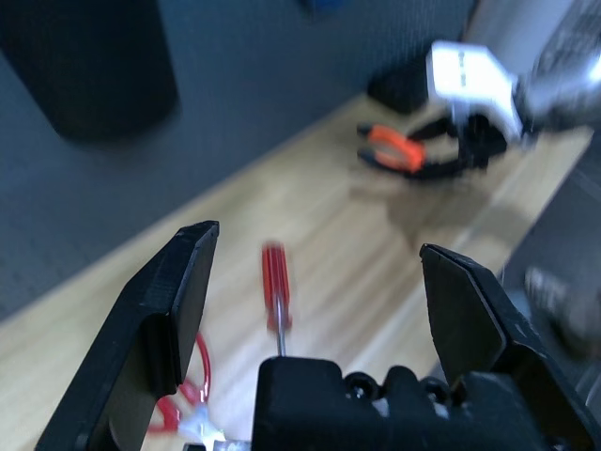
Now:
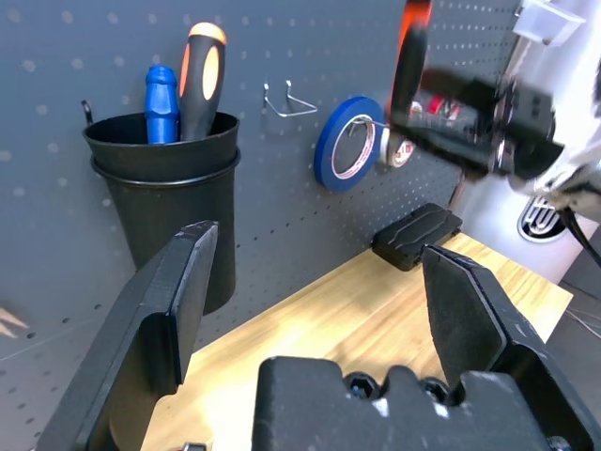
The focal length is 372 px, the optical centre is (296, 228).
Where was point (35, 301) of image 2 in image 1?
out of view
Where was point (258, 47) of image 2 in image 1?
out of view
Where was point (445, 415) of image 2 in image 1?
on the gripper
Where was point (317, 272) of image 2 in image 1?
[305, 121]
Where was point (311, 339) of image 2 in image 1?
[302, 196]
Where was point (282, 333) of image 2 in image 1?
[269, 192]
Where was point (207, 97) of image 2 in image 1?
out of view
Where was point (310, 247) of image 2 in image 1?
[292, 89]
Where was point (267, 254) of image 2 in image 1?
[239, 96]
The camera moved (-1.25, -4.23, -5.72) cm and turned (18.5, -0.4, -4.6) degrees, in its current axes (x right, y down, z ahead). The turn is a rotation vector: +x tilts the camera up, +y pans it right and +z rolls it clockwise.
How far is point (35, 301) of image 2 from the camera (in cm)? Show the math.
Same point in image 1: out of view, so can't triangulate
Depth by eye ≈ 27.0 cm
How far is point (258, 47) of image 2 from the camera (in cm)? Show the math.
Same point in image 1: out of view, so can't triangulate
Depth by eye ≈ 30.9 cm
